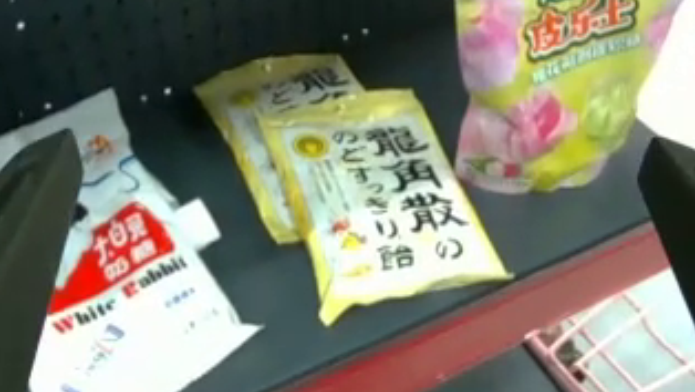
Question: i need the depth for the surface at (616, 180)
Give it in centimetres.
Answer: Maybe 57.1 centimetres.

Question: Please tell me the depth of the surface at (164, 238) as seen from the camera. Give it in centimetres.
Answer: 45.5 centimetres or so.

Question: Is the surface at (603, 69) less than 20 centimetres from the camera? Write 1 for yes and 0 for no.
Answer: 0

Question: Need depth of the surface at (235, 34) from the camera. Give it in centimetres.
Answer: 61.0 centimetres.

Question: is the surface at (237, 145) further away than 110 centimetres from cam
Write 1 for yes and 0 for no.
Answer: 0

